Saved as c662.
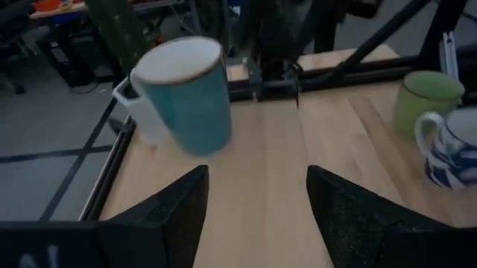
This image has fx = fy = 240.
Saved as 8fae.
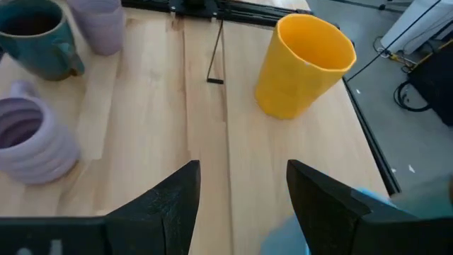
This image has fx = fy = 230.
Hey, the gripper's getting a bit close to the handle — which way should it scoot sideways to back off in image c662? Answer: left
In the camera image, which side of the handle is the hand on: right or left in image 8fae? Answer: right
